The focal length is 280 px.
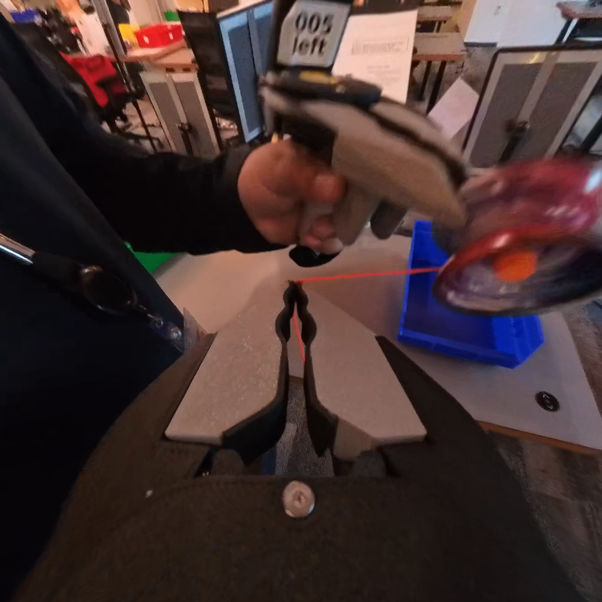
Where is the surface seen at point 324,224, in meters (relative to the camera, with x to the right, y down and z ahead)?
(0.016, -0.054, 0.198)

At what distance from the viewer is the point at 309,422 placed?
0.077 m

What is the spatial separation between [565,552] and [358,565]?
1457 millimetres

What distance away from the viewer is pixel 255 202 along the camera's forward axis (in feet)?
0.739

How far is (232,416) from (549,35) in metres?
7.878

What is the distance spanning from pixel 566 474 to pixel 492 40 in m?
7.146

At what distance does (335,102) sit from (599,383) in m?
1.791

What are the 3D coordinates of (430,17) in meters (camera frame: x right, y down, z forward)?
(1.350, -2.974, 3.026)

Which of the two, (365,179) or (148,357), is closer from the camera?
(365,179)

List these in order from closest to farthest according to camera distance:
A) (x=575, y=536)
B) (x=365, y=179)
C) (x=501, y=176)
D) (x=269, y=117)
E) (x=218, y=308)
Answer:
(x=501, y=176) → (x=365, y=179) → (x=269, y=117) → (x=218, y=308) → (x=575, y=536)

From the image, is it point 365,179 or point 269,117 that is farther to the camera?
point 269,117

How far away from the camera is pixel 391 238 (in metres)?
0.775

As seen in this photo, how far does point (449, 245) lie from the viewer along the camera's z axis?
0.113 m

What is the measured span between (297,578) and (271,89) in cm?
20.3

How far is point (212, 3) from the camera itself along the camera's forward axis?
8.268 feet

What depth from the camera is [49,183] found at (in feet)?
0.643

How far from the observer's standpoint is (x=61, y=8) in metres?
3.946

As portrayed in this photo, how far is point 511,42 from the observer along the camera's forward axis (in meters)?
5.112

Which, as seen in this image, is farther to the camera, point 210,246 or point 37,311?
point 210,246

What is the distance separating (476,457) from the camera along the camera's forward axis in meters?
0.060

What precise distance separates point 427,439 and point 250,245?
9.80 inches

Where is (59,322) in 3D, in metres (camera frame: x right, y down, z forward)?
(-0.148, 0.013, 0.165)

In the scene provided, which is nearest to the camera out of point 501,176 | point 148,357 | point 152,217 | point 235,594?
point 235,594
